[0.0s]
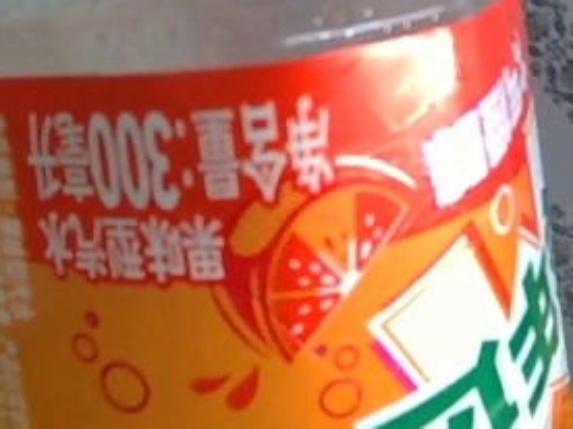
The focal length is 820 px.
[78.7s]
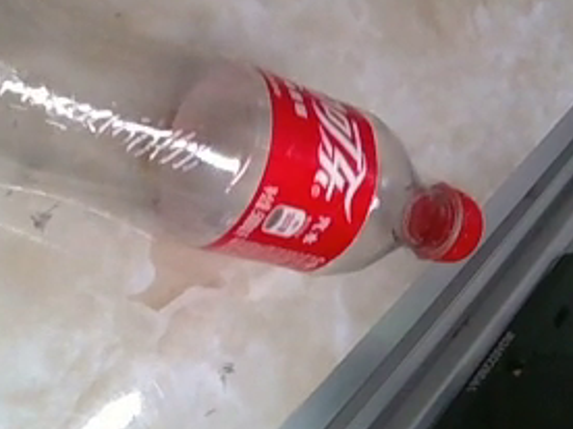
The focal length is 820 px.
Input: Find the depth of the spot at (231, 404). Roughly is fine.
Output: 297mm
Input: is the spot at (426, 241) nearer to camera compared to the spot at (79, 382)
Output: no
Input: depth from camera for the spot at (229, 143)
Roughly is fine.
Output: 241mm
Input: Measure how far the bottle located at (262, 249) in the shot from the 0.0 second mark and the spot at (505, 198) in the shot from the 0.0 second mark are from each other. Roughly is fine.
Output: 21mm
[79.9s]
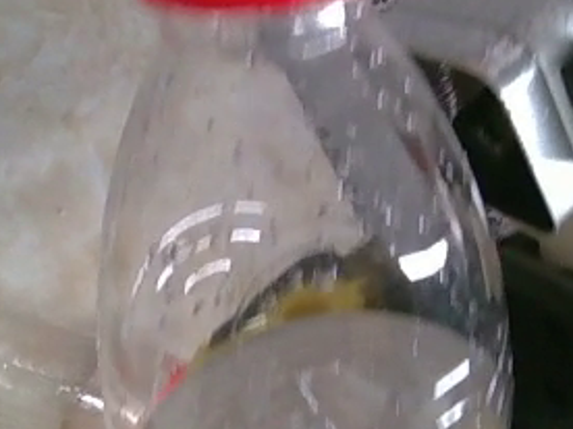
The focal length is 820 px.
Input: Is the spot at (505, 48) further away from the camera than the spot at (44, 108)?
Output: no
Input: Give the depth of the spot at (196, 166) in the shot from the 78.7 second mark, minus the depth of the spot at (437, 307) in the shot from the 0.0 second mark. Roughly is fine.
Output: 183mm
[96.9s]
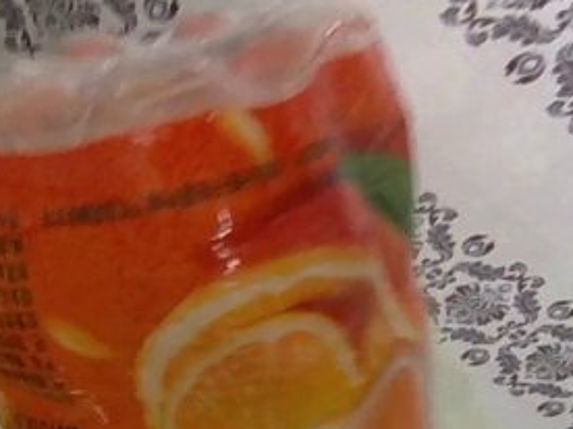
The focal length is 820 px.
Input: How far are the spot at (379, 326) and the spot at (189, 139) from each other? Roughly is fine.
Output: 33mm
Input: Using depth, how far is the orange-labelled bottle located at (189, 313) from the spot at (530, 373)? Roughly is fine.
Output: 384mm
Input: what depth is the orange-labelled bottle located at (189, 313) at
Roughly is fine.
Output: 83mm
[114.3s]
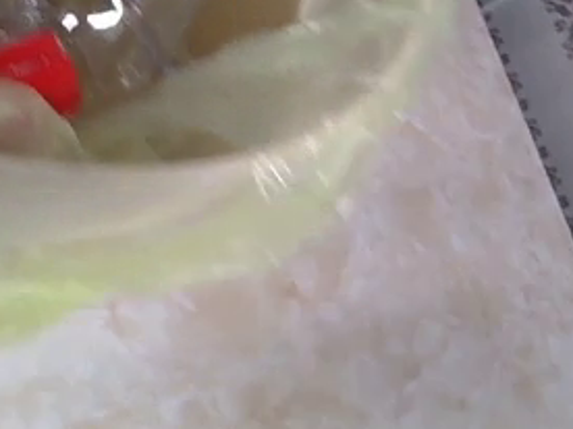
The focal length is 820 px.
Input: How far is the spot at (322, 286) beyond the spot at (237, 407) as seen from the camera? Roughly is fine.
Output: 80mm
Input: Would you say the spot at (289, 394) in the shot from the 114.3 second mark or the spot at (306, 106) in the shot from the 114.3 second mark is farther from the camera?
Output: the spot at (289, 394) in the shot from the 114.3 second mark
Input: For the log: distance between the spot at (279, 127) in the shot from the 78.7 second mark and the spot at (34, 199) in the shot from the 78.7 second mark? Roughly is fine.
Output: 81mm
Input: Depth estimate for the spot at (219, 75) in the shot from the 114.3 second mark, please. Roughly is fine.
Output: 173mm
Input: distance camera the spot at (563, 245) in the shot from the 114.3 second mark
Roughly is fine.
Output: 797mm
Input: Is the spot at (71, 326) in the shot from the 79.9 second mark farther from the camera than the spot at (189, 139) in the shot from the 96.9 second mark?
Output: yes
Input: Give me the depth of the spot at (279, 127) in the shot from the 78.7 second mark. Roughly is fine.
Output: 243mm
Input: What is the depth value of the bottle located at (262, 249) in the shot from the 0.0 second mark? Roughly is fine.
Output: 55mm
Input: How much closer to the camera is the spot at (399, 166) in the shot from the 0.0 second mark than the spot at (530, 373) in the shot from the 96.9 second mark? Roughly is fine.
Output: 378mm
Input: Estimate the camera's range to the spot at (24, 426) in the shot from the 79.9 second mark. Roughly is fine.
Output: 380mm
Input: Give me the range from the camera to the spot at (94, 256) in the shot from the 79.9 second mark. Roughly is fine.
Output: 445mm
